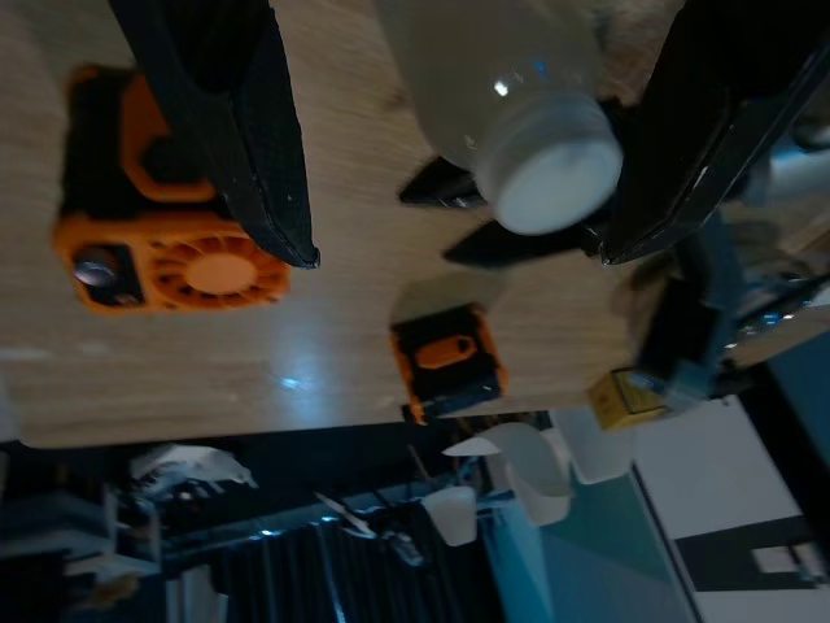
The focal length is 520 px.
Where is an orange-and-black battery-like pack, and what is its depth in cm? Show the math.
Location: (445, 351)
Edge pixels: (432, 314), (459, 409)
Apparent size = √((459 - 432)² + (409 - 314)²) = 99 px
Actual size ≈ 8.3 cm
Depth = focal length · actual size / apparent size = 520 · 8.3 / 99 = 43.6 cm
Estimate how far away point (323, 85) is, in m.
0.224
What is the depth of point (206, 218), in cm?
17.2
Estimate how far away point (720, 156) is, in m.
0.072
